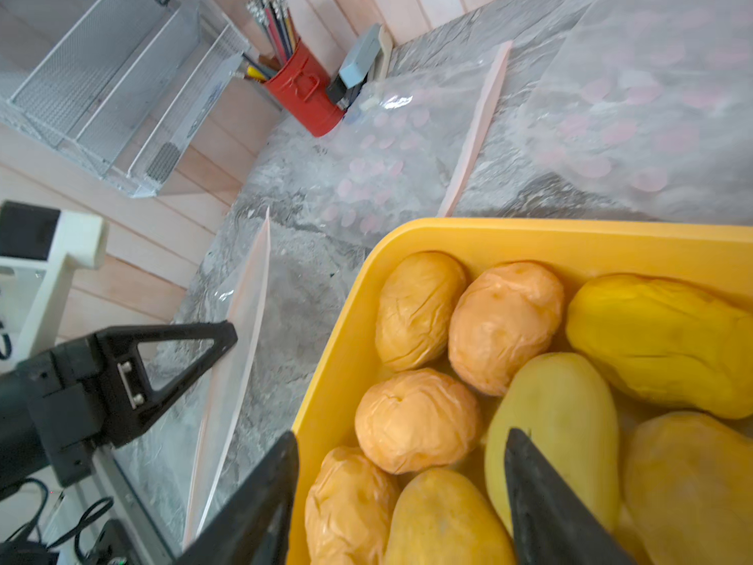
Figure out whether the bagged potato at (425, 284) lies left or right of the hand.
right

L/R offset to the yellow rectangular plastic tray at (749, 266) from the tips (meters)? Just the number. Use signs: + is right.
0.154

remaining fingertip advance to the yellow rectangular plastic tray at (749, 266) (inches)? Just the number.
2.9

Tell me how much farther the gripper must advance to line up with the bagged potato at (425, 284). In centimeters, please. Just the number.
15.3

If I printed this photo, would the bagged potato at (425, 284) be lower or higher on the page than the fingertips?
higher

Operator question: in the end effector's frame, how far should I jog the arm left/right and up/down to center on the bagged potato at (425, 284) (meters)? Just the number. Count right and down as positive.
(0.014, 0.041)

